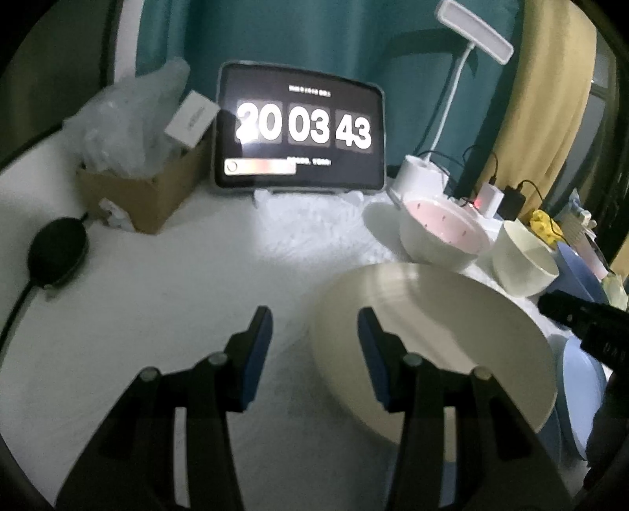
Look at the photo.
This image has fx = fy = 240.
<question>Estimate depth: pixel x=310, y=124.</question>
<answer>around 287 mm</answer>
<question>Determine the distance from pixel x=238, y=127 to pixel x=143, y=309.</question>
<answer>around 226 mm</answer>
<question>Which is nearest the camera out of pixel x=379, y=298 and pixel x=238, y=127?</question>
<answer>pixel x=379, y=298</answer>
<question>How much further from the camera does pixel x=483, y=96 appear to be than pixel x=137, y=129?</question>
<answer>around 144 mm</answer>
